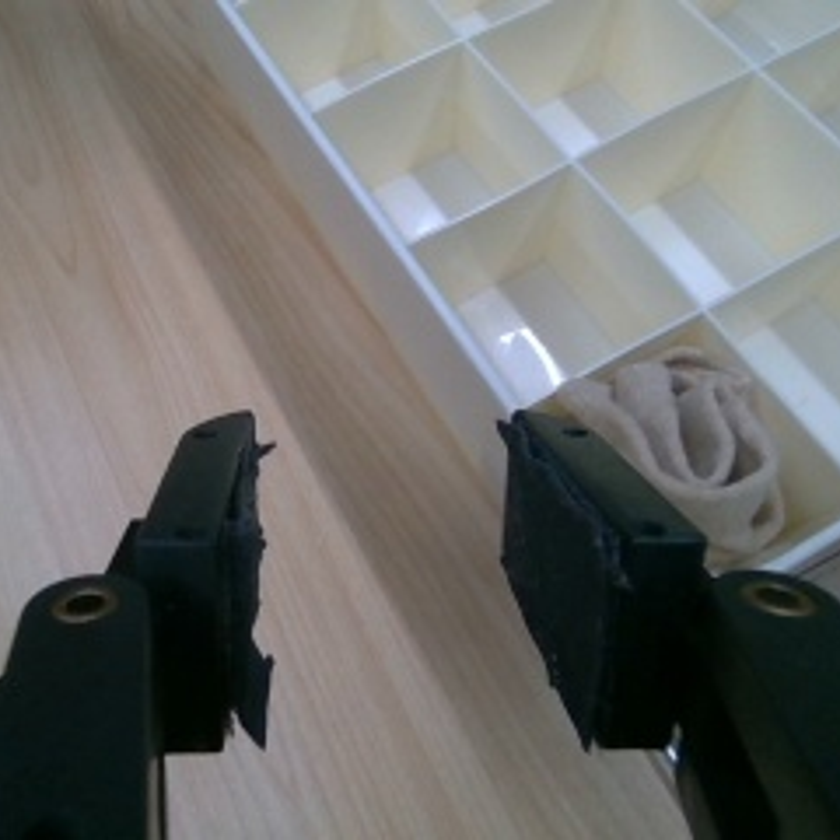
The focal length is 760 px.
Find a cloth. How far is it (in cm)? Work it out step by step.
Position in the image: (670, 411)
Opposite edges: (632, 366), (781, 523)
Size in pixels = sqrt((781 - 632)**2 + (523 - 366)**2) = 216 px
Actual size ~ 5.1 cm
Distance = focal length * actual size / size in pixels = 760 * 5.1 / 216 = 17.9 cm
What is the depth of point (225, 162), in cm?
29.6
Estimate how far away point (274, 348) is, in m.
0.262
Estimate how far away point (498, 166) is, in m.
0.257
